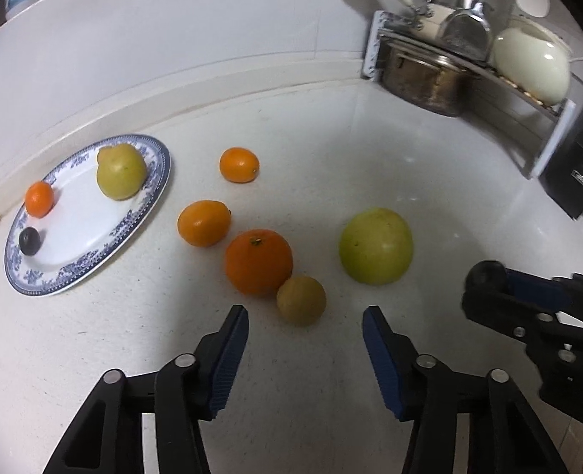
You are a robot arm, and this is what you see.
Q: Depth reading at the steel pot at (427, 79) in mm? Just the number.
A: 357
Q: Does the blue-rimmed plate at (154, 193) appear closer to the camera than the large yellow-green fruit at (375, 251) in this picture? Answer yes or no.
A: No
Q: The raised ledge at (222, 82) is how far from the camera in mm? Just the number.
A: 330
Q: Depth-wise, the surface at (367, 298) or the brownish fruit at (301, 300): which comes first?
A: brownish fruit at (301, 300)
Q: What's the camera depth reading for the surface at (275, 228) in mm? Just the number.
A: 195
